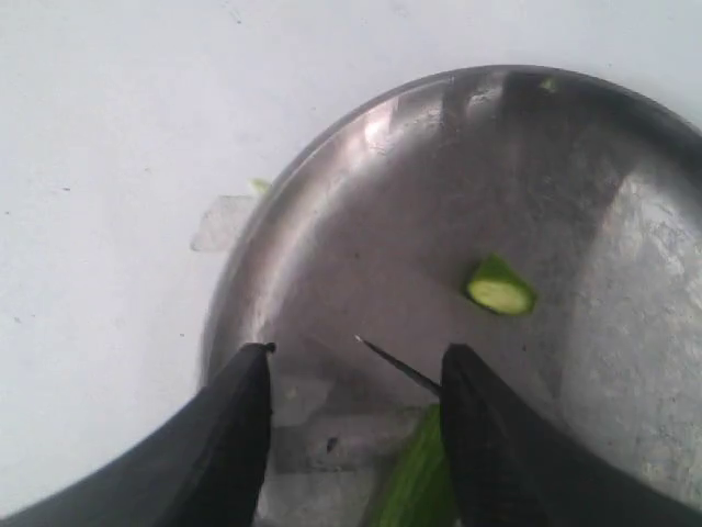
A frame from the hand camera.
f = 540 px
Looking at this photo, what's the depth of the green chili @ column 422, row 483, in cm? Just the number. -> 16.7
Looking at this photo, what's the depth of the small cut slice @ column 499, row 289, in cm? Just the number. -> 19.0
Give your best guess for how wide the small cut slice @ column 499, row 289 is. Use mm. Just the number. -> 16
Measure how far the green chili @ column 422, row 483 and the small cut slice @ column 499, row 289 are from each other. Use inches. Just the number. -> 2.7
